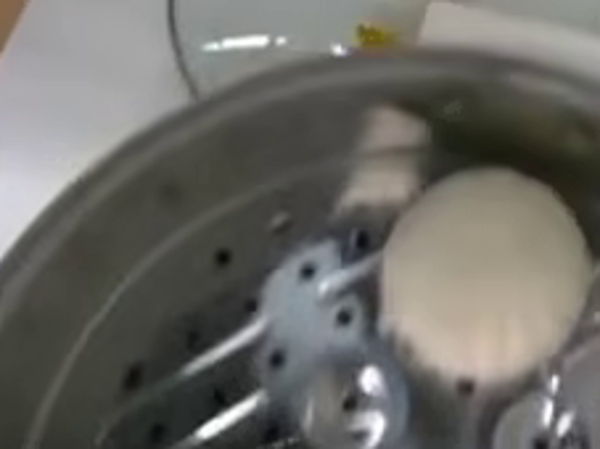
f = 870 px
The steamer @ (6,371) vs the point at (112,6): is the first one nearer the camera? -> yes
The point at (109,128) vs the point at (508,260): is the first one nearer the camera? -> no
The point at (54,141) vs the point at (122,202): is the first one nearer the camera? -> no
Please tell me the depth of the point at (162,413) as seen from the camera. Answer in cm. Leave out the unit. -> 32.3
